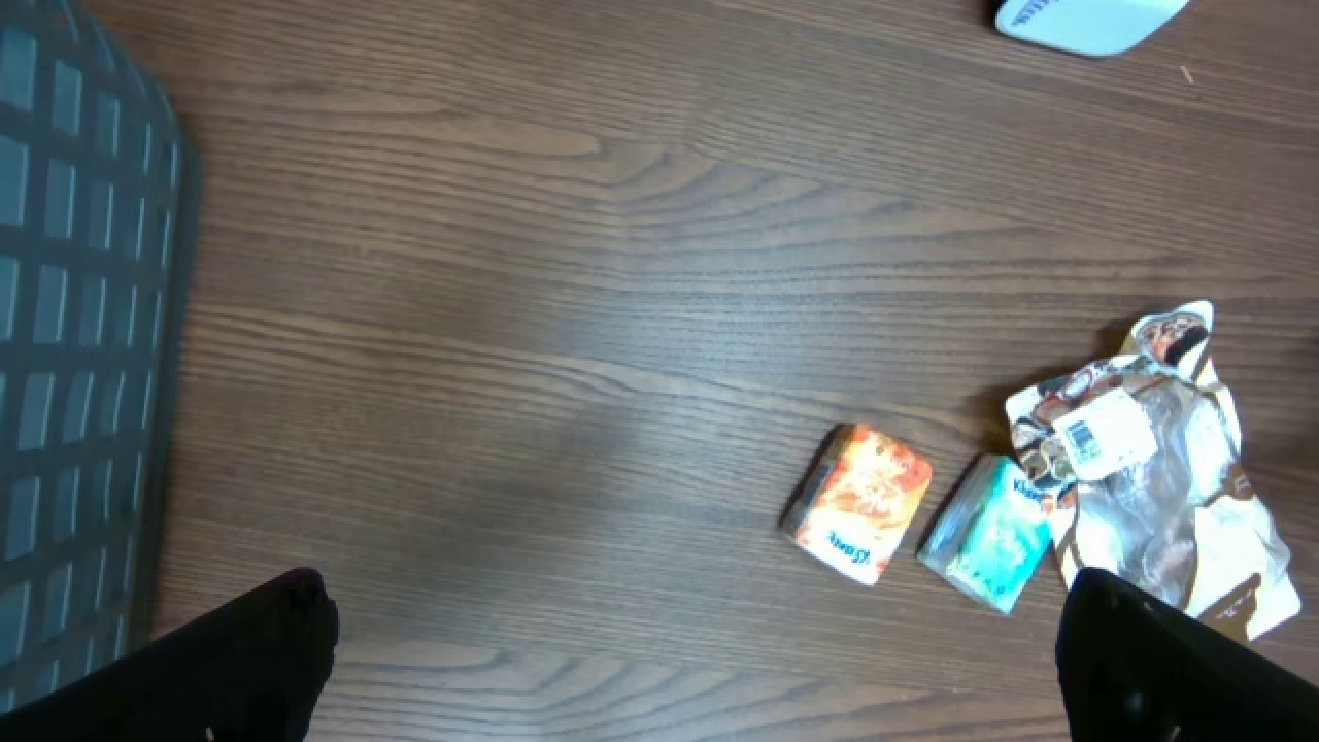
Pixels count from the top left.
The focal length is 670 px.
For a 0.1 m opening, is the orange packet narrow enough? (yes/no) -> Yes.
Along the viewing direction, how far away is the orange packet, in metres? Digits only. -> 0.354
